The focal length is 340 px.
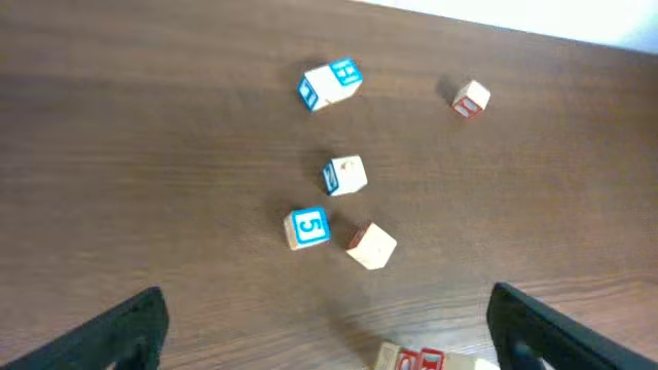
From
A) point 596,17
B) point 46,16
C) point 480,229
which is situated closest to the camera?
point 46,16

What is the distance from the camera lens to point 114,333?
72mm

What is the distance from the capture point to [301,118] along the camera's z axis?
0.363 meters

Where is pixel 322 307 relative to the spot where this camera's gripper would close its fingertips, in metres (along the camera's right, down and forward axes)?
(-0.007, 0.079, 0.211)

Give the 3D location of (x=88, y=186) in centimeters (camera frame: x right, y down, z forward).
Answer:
(-20.1, 0.1, 27.4)

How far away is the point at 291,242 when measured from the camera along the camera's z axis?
30.6cm

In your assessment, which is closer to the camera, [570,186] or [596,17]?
[570,186]

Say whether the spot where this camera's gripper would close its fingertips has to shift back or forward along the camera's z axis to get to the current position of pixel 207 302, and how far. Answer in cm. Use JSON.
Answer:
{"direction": "forward", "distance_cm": 18.1}

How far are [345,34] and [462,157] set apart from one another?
0.706 ft

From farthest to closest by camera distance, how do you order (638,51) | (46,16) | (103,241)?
(638,51) > (46,16) > (103,241)

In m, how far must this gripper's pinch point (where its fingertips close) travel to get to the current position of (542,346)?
0.053

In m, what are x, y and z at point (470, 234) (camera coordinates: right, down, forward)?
(0.163, 0.058, 0.389)

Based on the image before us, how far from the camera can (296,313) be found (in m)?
0.297

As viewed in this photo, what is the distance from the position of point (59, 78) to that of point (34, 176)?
9.2 cm

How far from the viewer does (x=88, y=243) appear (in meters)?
0.262

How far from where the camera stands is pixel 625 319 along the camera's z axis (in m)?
0.431

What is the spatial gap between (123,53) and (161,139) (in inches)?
3.78

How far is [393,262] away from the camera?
1.131ft

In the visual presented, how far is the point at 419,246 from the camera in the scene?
0.362 meters

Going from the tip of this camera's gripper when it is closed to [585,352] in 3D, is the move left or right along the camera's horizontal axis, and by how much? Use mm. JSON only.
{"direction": "right", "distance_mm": 49}

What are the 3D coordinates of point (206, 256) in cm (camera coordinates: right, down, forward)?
(-10.7, 6.1, 28.7)

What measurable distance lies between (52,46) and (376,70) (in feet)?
1.094

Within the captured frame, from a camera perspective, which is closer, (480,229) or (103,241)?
(103,241)

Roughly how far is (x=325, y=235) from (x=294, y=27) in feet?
0.850

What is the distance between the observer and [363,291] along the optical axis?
324mm

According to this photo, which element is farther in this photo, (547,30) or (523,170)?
(547,30)

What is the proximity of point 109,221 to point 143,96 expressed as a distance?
0.121 metres
